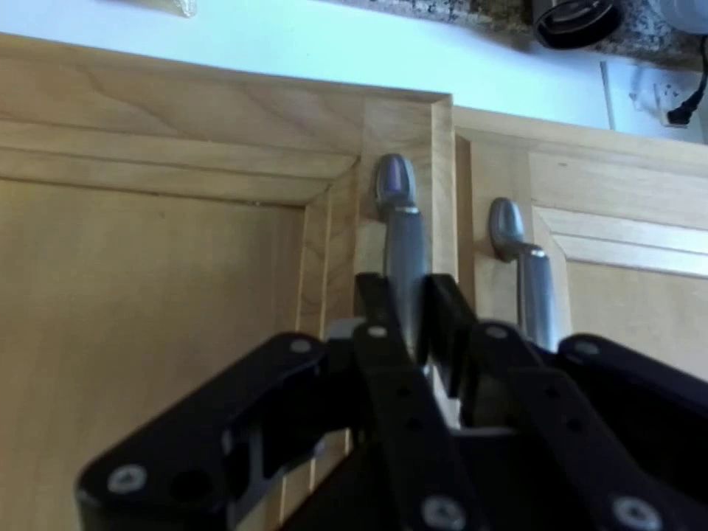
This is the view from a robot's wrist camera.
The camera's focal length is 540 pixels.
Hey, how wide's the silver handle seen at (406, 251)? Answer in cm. I'd put it at 1.4 centimetres.
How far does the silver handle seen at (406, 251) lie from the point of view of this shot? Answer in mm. Maybe 173 millimetres.
